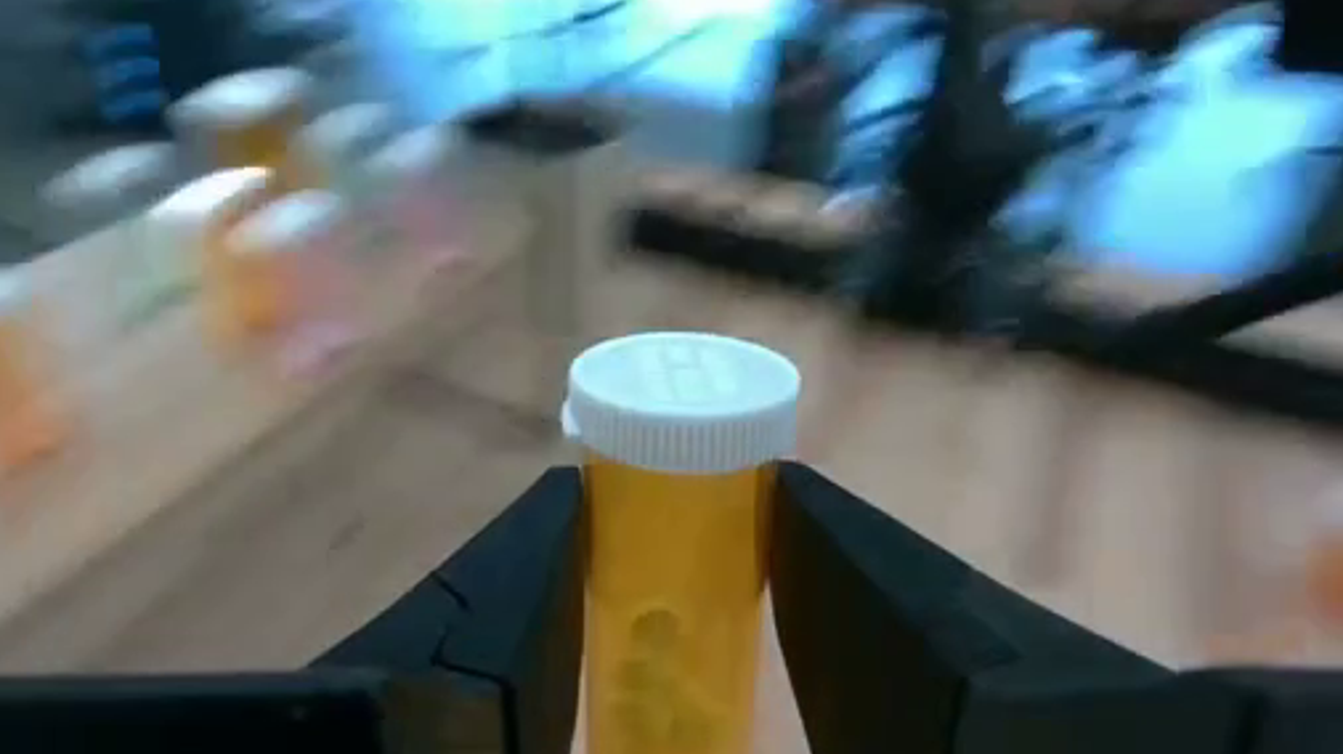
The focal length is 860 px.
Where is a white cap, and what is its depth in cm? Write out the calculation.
Position in the image: (680, 399)
Edges: (566, 402), (794, 402)
Size in pixels = 794 - 566 = 228 px
Actual size ≈ 2.6 cm
Depth = focal length × actual size / size in pixels = 860 × 2.6 / 228 = 9.8 cm
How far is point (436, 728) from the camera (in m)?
0.04
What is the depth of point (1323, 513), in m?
0.48
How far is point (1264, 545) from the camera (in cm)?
45.7
